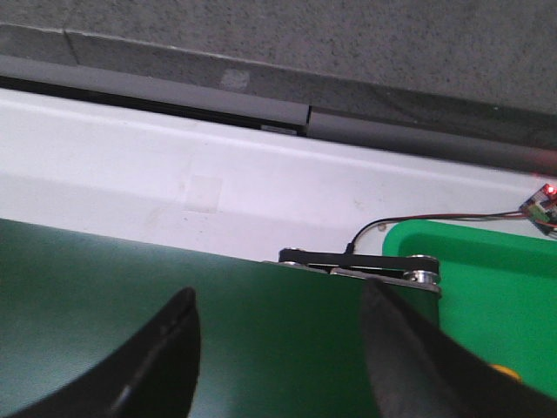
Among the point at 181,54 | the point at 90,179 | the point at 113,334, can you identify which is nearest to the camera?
the point at 113,334

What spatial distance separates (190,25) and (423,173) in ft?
0.880

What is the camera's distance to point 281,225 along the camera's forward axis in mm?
395

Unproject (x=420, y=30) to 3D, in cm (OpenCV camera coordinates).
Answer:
(13.9, -16.2, 41.4)

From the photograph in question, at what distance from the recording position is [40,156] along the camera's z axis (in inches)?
16.30

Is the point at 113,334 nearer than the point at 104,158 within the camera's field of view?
Yes

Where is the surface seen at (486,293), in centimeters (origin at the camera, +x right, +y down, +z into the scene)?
(18.3, 8.2, 37.5)

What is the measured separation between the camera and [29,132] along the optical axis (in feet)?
1.402

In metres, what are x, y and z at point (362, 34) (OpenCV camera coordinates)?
(0.081, -0.154, 0.404)

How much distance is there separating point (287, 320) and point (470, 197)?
0.248m

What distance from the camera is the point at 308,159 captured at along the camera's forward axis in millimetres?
441

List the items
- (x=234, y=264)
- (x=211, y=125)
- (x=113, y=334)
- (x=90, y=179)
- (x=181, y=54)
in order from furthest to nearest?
(x=211, y=125)
(x=90, y=179)
(x=181, y=54)
(x=234, y=264)
(x=113, y=334)

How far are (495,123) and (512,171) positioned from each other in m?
0.090

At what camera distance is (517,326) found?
14.30 inches

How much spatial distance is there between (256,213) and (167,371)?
317 mm

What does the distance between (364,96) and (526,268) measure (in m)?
0.209

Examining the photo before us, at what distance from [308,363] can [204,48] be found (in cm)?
27.1

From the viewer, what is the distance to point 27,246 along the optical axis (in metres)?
0.298

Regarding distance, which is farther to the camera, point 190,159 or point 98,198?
point 190,159

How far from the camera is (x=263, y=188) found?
41.6 centimetres

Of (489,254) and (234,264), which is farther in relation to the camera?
(489,254)

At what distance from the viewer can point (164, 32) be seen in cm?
38.2

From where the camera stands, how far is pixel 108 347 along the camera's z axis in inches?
10.58
